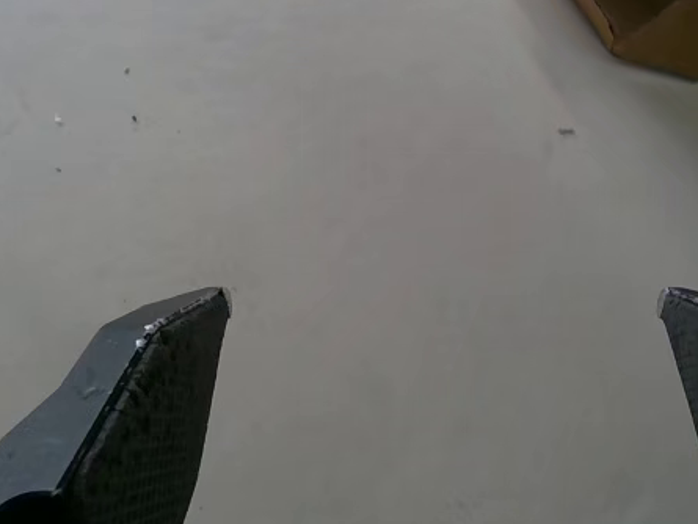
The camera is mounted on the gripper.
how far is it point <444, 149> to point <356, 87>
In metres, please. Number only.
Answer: 0.027
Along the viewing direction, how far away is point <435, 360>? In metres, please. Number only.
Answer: 0.131
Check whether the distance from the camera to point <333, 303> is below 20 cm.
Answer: yep
